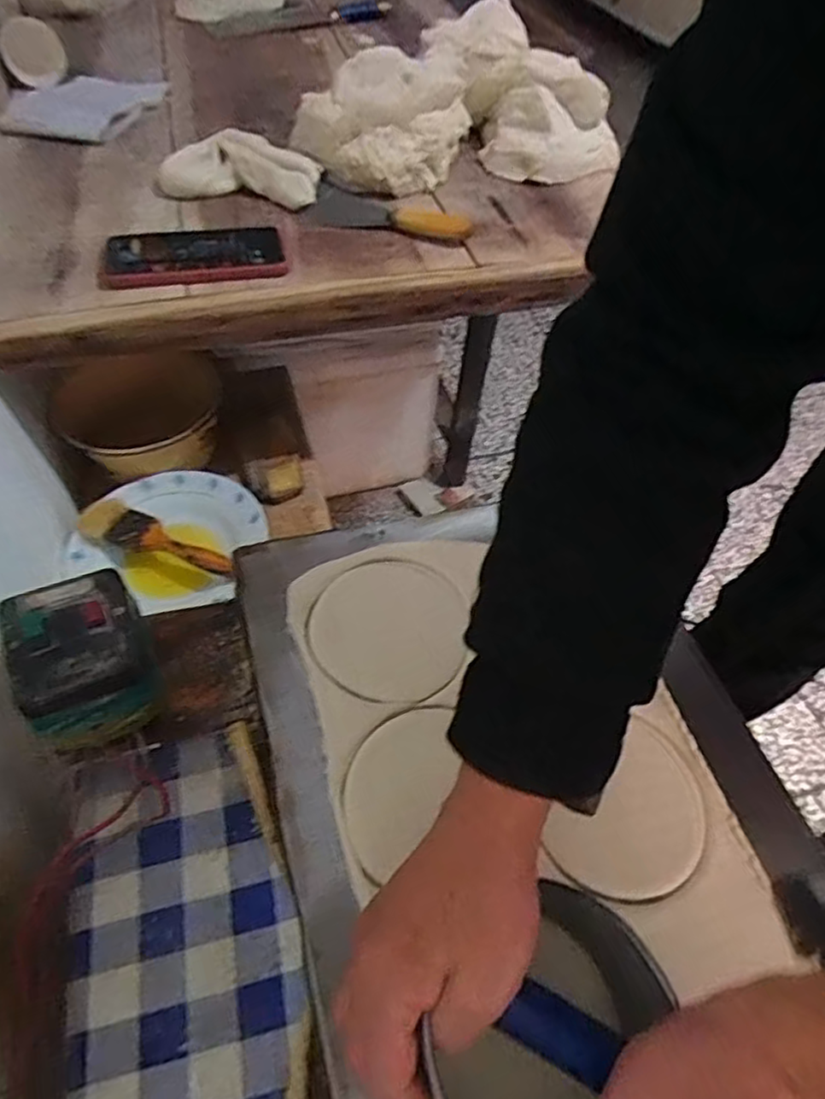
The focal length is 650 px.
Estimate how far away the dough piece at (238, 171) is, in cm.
69.9
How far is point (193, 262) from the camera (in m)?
0.618
